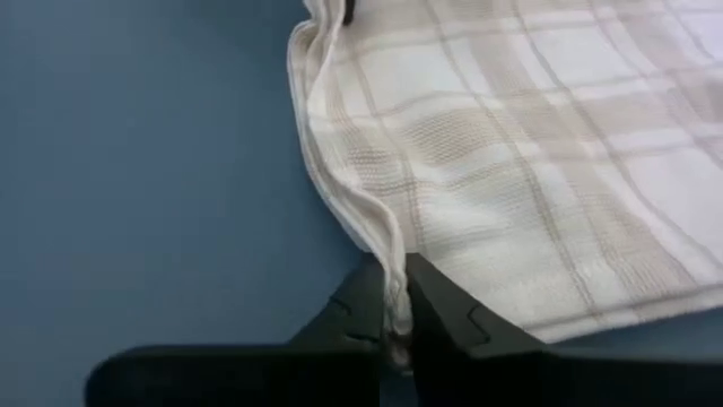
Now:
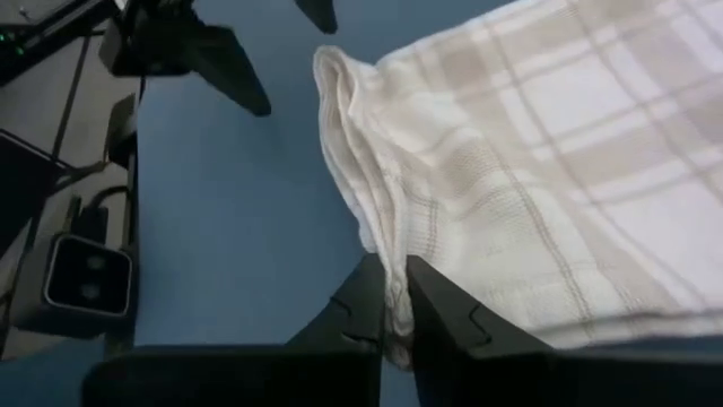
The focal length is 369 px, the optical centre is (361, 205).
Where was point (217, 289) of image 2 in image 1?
[47, 132]
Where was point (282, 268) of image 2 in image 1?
[166, 129]
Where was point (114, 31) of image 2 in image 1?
out of view
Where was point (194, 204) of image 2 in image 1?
[54, 22]
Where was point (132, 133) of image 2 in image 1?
out of view
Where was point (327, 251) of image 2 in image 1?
[239, 124]
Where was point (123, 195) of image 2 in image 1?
out of view
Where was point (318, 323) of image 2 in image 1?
on the gripper
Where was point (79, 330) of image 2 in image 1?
out of view
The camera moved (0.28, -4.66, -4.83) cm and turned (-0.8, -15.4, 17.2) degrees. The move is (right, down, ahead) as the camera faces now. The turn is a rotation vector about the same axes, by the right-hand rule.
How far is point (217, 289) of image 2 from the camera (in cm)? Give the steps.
In image 1: (47, 132)
Lens distortion: small
Corrected for the turn = (47, 132) rotated by (0.8, 15.4, -17.2) degrees = (181, 206)
Parallax in y = 206 - 289 = -83 px
Pixels from centre = 206 - 205 = 1 px
Depth = (focal length × move down - pixels from centre × move ahead) / parallax = (369 × (-4.66) - 1 × (-4.83)) / (-83) = (-1719.54 - (-4.83)) / (-83) = -1714.71 / (-83) = 20.7 cm
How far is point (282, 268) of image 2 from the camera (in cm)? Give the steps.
In image 1: (166, 129)
Lens distortion: small
Corrected for the turn = (166, 129) rotated by (0.8, 15.4, -17.2) degrees = (265, 173)
Parallax in y = 173 - 268 = -95 px
Pixels from centre = 173 - 205 = -32 px
Depth = (focal length × move down - pixels from centre × move ahead) / parallax = (369 × (-4.66) - (-32) × (-4.83)) / (-95) = (-1719.54 - 154.56) / (-95) = -1874.1 / (-95) = 19.7 cm
